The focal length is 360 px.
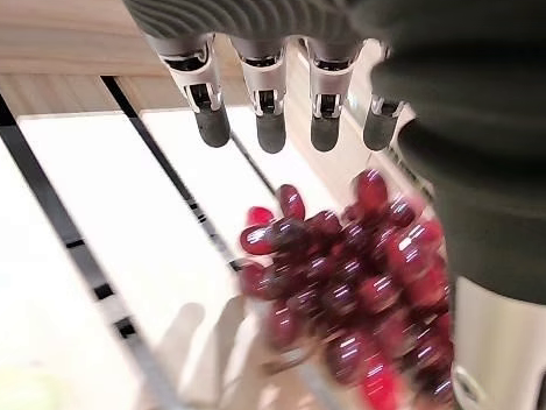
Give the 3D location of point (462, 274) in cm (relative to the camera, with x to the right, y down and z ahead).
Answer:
(3.8, 1.4, 7.0)

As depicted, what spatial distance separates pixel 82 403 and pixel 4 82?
185 millimetres

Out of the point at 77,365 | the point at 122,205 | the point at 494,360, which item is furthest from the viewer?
the point at 122,205

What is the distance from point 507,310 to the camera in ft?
0.216

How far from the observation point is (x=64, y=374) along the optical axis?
15.8cm

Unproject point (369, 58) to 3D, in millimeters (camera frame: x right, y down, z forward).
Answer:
(98, -146, 374)

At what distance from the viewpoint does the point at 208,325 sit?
0.197 meters

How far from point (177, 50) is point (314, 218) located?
0.139 m

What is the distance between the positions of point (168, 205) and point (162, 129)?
2.49 inches

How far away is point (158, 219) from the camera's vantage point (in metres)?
0.220

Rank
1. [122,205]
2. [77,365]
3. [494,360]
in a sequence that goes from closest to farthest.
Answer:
1. [494,360]
2. [77,365]
3. [122,205]

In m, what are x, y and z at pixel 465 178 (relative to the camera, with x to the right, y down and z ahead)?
(0.032, -0.004, 0.059)

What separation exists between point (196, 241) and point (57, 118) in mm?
109

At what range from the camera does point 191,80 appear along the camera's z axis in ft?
0.439

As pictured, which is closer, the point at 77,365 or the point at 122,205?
the point at 77,365

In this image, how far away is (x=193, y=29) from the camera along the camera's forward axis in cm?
8.8

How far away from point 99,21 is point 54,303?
18.8 centimetres

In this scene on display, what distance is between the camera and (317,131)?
17.1cm

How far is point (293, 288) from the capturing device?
21.0 centimetres

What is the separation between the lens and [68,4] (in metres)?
0.241

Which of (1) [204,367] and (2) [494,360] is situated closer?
(2) [494,360]

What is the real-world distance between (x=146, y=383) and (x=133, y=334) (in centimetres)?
2.4
